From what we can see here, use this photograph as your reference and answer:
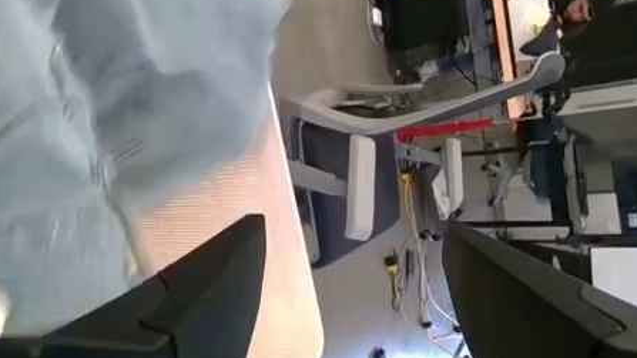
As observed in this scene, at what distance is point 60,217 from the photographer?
261 mm

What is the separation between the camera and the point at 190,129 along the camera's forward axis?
0.995ft

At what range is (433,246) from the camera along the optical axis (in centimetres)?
257.6

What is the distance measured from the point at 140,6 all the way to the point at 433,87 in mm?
2912

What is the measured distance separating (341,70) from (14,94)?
2.340 m

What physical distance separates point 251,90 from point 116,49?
9.0 centimetres

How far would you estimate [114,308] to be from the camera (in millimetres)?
63

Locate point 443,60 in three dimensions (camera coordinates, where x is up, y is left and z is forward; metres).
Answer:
(0.749, -0.792, 2.927)

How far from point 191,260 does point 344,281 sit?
1864mm

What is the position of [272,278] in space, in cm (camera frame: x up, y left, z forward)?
(-8.1, 3.7, 37.9)

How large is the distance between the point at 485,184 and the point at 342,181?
2.042 m

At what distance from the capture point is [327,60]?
2372mm

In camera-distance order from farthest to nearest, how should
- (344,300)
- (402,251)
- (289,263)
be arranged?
(402,251), (344,300), (289,263)

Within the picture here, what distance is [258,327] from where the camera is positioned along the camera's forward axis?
0.378 meters

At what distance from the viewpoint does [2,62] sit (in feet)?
0.724

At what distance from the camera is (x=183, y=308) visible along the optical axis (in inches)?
2.50

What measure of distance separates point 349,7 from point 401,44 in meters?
0.471

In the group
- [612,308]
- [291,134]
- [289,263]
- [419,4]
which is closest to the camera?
[612,308]

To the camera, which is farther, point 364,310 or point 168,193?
point 364,310

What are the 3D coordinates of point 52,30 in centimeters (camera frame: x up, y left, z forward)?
(7.9, 14.1, 24.0)

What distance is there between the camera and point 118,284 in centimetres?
29.0

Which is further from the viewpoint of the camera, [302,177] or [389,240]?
[389,240]
